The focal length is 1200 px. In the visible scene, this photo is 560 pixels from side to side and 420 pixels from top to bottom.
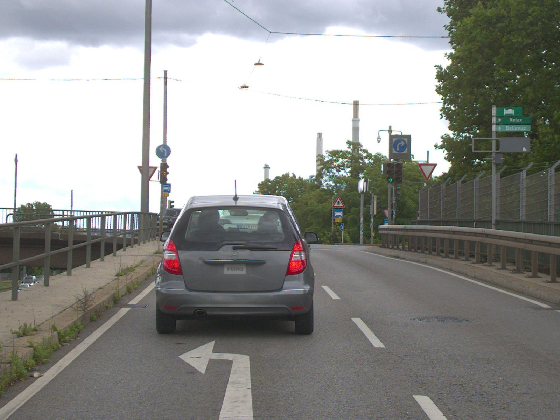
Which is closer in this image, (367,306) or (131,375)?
(131,375)

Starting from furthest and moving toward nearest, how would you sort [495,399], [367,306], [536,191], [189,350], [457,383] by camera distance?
[536,191] → [367,306] → [189,350] → [457,383] → [495,399]

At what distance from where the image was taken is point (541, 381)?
1023cm

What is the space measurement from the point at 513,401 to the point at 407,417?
1.21 meters

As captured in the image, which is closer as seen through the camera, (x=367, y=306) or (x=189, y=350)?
(x=189, y=350)

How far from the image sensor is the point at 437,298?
18.8 meters

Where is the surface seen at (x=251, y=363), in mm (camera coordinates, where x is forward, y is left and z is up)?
(11084, 263, -1412)

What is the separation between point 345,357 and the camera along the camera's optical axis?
1159cm

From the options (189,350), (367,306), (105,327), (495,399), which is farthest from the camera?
(367,306)

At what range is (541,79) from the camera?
108ft

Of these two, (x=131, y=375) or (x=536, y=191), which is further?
(x=536, y=191)

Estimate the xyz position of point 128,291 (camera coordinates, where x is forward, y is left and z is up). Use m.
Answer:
(17.35, 2.19, -1.17)

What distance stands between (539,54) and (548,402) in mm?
22291

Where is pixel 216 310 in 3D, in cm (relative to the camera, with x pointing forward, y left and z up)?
(1247, 66, -104)

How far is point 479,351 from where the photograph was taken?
12230mm

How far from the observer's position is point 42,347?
10.8 meters

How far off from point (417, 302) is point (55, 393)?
31.2 feet

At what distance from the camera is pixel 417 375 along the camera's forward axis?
10662 mm

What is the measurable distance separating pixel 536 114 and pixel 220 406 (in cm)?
2609

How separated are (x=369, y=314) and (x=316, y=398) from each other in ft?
22.5

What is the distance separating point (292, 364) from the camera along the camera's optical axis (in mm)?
11048

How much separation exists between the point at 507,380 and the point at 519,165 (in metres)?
23.8

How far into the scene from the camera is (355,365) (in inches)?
435
